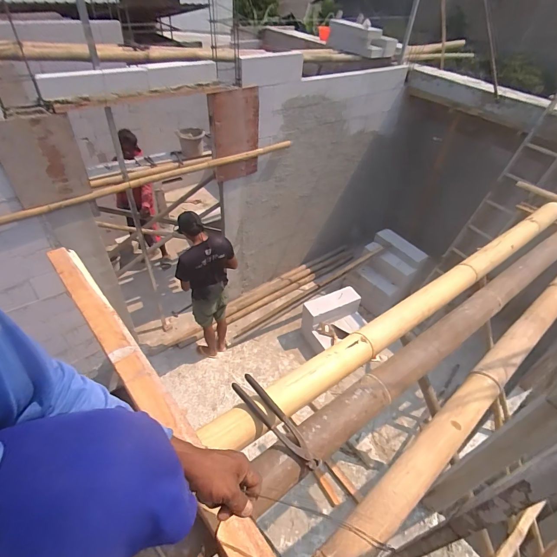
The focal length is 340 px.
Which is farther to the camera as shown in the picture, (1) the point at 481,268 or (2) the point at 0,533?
(1) the point at 481,268

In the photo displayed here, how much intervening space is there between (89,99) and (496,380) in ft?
7.496

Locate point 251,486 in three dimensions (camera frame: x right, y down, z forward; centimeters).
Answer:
(-3.6, 28.4, 46.2)

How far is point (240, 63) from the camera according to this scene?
2318 millimetres

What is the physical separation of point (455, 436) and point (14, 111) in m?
2.326

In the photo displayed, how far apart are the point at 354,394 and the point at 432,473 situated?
0.673 feet

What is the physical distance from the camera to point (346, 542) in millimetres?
581

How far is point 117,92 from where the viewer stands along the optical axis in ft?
6.692

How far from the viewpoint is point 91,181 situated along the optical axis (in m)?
2.348

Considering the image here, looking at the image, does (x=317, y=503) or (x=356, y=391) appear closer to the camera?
(x=356, y=391)

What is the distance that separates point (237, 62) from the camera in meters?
2.346

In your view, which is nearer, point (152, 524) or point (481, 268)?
point (152, 524)

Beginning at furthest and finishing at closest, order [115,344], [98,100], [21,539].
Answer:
[98,100] > [115,344] > [21,539]

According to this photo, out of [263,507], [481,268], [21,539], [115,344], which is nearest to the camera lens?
[21,539]

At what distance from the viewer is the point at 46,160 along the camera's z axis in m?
1.925

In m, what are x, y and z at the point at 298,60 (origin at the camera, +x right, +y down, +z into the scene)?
(0.149, -1.609, 2.488)

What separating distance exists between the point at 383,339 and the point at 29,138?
2087 millimetres

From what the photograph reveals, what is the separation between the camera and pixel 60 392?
0.394m

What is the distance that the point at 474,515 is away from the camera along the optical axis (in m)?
0.725

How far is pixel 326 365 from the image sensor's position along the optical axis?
0.793 metres

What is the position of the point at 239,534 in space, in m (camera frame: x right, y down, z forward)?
(-0.061, 0.396, 0.522)

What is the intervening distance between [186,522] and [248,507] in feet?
0.701

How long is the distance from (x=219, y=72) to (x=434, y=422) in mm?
2508
